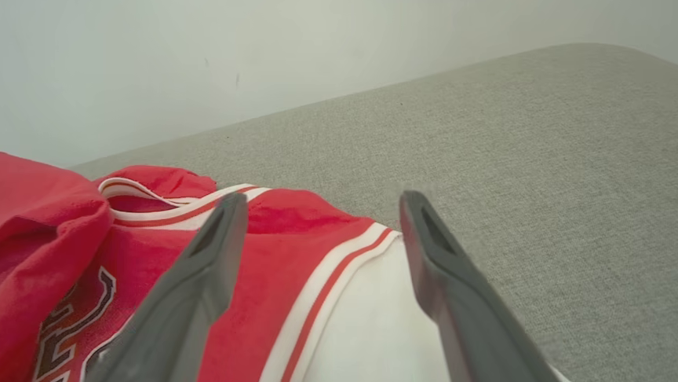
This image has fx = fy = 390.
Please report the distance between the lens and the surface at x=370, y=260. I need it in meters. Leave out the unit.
0.186
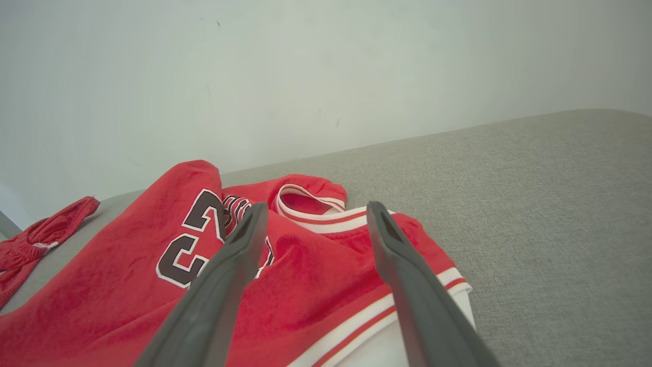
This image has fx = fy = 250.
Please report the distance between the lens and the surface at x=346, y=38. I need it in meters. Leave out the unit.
0.464
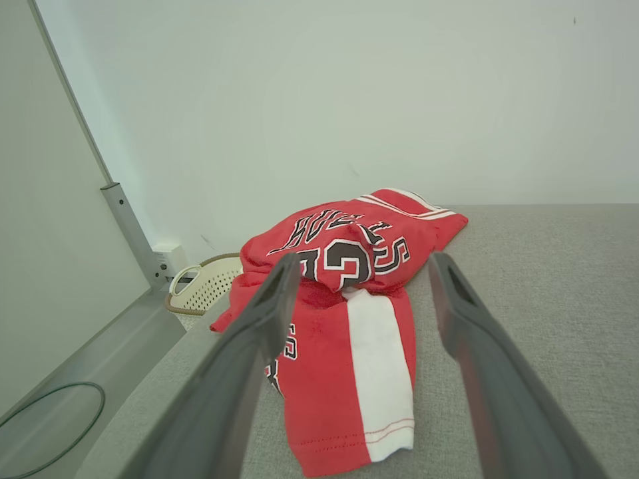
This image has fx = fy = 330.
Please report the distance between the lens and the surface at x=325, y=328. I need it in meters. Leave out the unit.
0.237
